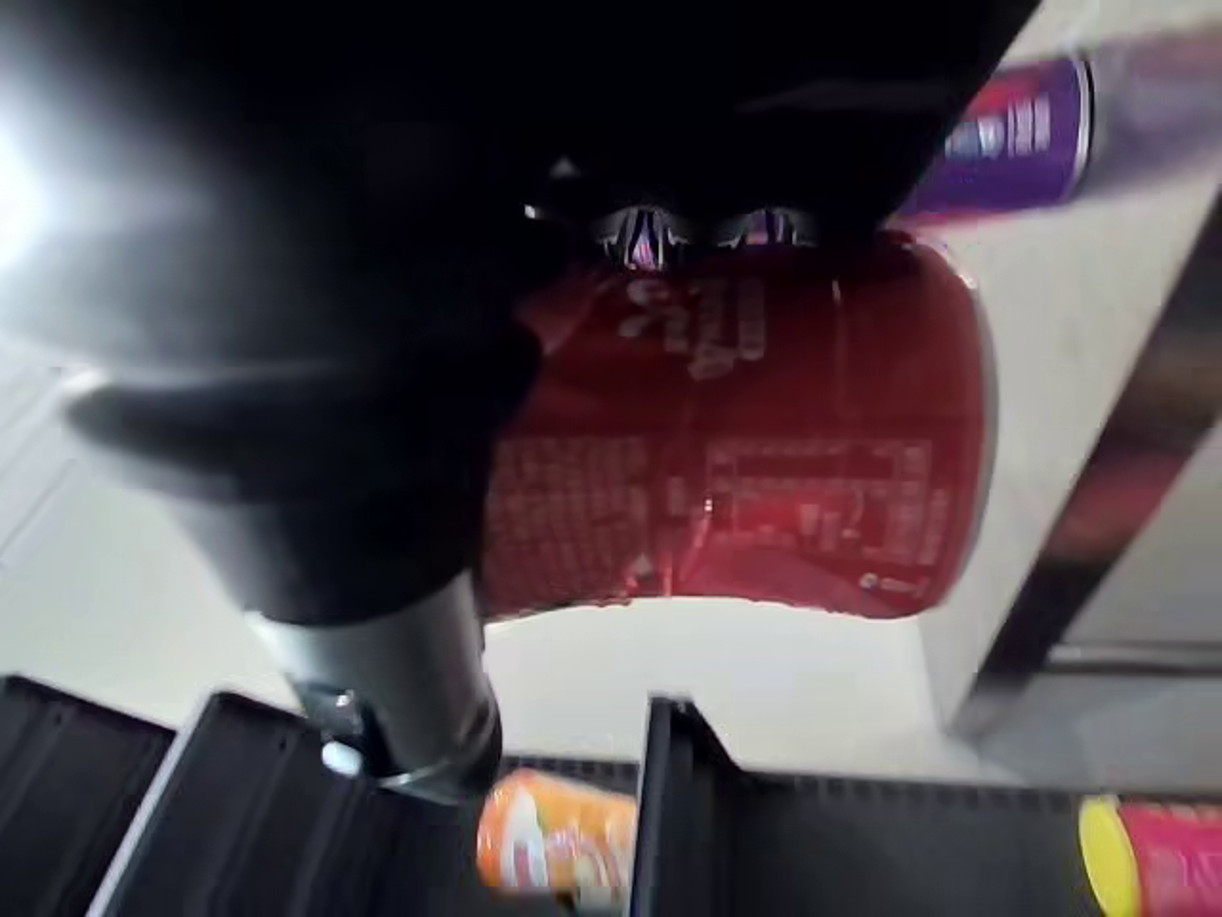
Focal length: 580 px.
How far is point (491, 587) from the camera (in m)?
0.09
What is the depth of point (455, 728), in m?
0.08
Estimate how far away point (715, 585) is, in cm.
8.8
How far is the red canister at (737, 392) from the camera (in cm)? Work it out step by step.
Real span ≈ 5.1 cm
Edges: (736, 596), (738, 250)
Apparent span = √((738 − 736)² + (596 − 250)²) = 346 px
Depth = focal length × real span ÷ apparent span = 580 × 5.1 ÷ 346 = 8.5 cm
